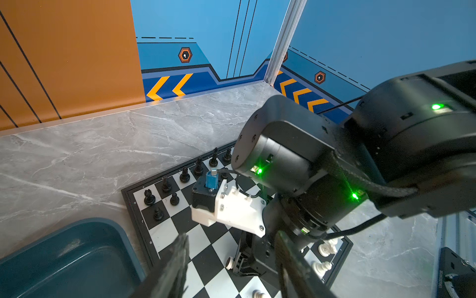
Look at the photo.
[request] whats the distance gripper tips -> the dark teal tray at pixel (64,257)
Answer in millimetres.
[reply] Around 267mm, I'd say.
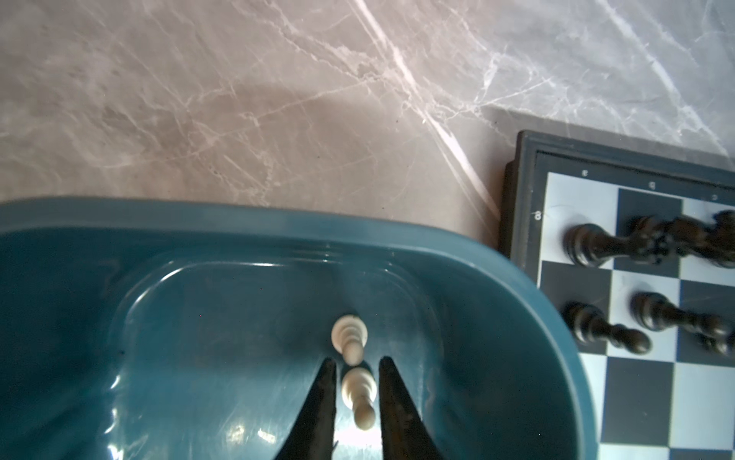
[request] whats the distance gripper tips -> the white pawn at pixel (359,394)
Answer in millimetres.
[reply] Around 17mm, I'd say.
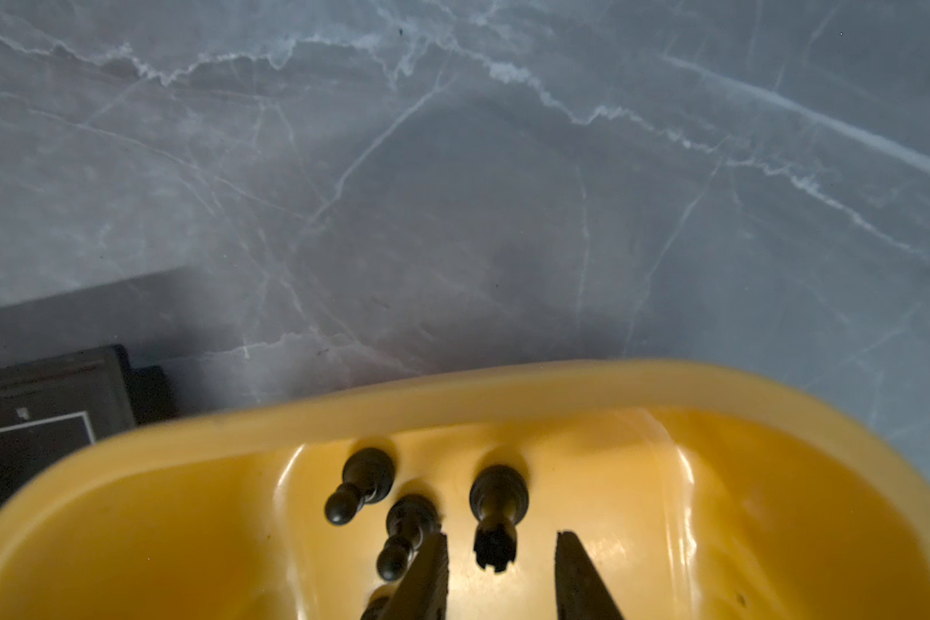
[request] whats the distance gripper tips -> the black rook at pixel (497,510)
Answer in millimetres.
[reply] Around 10mm, I'd say.
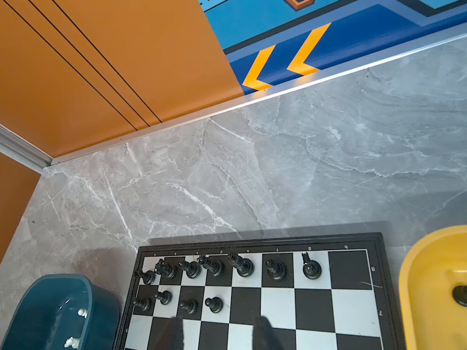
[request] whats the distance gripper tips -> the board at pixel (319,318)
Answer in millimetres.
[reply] Around 202mm, I'd say.
